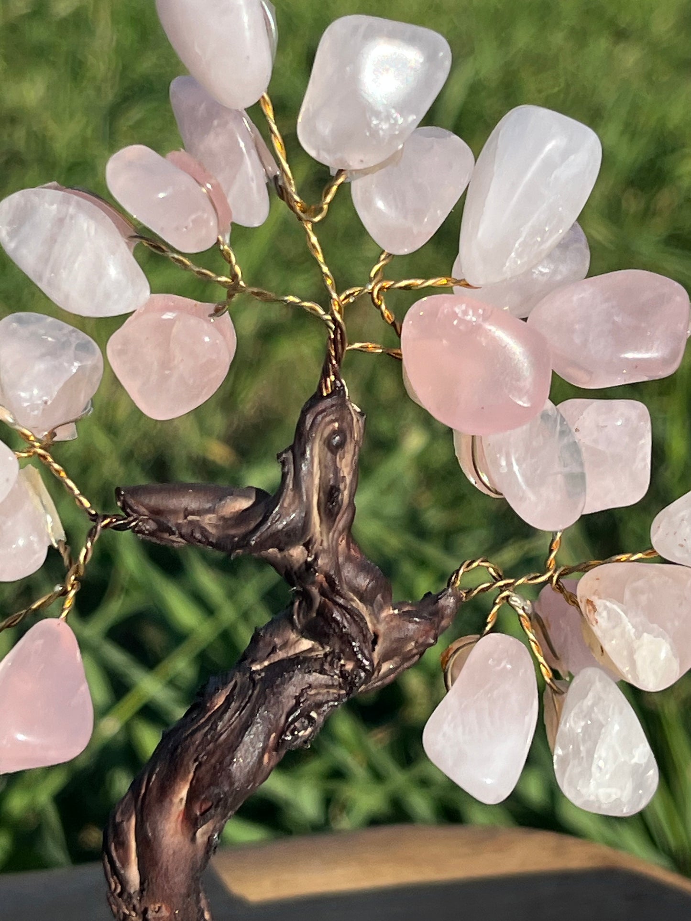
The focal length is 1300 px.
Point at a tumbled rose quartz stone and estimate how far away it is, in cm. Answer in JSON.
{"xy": [526, 192], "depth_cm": 16.5}
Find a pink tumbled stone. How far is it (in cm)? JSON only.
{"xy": [487, 720], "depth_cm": 17.6}
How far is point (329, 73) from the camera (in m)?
0.160
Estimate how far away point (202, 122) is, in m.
0.172
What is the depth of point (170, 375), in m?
0.172
